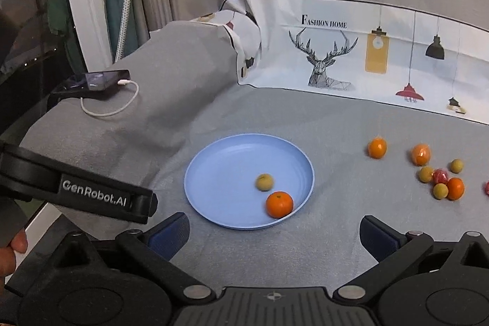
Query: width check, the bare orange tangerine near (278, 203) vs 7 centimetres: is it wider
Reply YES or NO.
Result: NO
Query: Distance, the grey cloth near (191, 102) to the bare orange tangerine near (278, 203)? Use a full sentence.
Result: Between the grey cloth near (191, 102) and the bare orange tangerine near (278, 203), the distance is 27.0 centimetres.
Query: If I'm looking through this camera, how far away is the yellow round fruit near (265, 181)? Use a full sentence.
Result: From the viewpoint of this photo, the yellow round fruit near (265, 181) is 39.2 centimetres away.
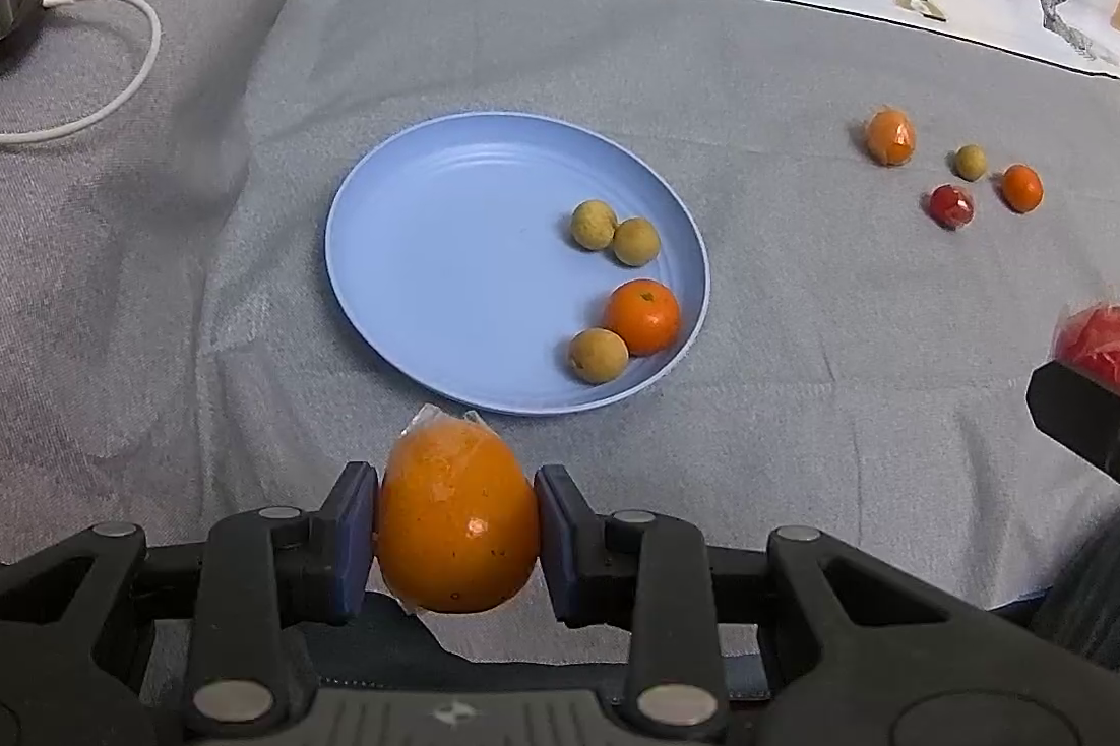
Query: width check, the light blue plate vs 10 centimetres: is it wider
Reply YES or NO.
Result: YES
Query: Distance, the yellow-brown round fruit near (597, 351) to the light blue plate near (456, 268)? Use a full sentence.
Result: Between the yellow-brown round fruit near (597, 351) and the light blue plate near (456, 268), the distance is 8.9 centimetres.
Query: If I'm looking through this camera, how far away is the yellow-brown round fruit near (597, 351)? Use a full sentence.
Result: From the viewpoint of this photo, the yellow-brown round fruit near (597, 351) is 35.1 centimetres away.
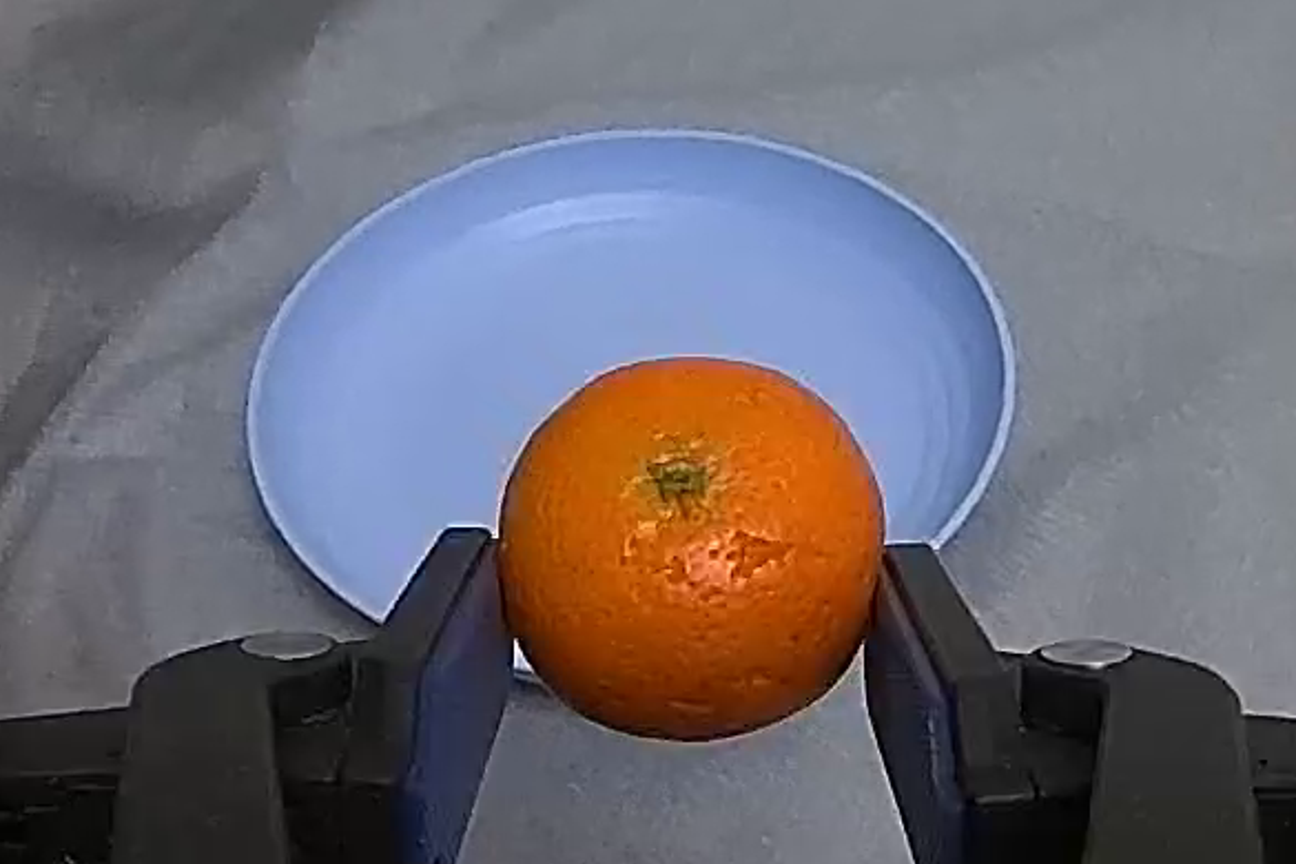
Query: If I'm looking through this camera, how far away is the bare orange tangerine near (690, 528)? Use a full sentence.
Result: From the viewpoint of this photo, the bare orange tangerine near (690, 528) is 13.2 centimetres away.
